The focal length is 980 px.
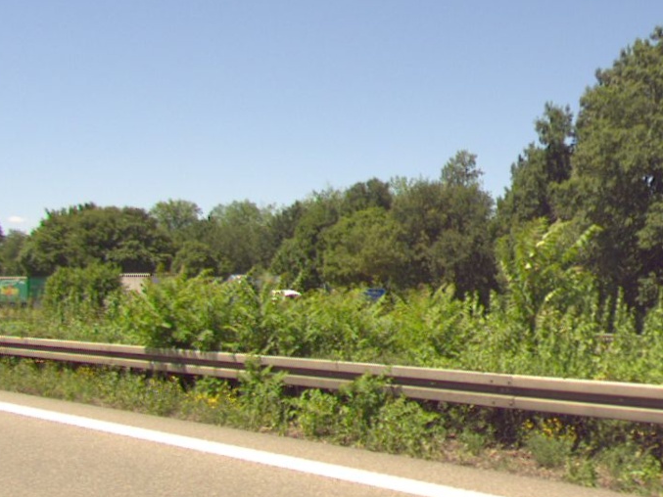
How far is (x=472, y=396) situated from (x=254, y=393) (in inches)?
133

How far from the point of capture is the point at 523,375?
328 inches

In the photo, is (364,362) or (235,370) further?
(235,370)

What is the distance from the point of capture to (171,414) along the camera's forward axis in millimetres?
12404

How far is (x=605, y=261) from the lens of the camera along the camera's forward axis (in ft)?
183

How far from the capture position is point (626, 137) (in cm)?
5380

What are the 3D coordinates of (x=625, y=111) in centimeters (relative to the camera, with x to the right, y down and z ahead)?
(1668, -772, 5388)

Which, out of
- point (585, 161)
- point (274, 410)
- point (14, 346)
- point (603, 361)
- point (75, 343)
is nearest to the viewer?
point (603, 361)

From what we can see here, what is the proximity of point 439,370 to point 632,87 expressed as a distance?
49.5 m

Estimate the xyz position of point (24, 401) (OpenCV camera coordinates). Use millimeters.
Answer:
(-3949, 2007, 14277)

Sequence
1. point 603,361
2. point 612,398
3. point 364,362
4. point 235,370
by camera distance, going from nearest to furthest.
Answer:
point 612,398 < point 603,361 < point 364,362 < point 235,370

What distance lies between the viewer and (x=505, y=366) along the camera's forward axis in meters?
9.11

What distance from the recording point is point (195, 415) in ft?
40.0

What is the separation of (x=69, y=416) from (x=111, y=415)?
0.49m

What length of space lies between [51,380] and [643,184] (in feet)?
161

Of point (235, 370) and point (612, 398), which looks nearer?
point (612, 398)

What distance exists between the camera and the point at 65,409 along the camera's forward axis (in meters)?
13.4

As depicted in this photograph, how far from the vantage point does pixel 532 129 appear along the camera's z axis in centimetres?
6996

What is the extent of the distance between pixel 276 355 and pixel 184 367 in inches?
79.4

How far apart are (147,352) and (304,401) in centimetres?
364

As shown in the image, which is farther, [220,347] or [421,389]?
[220,347]

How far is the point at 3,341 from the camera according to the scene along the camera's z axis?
18053mm

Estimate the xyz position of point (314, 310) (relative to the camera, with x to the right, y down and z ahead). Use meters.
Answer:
(-0.15, 0.70, 11.66)
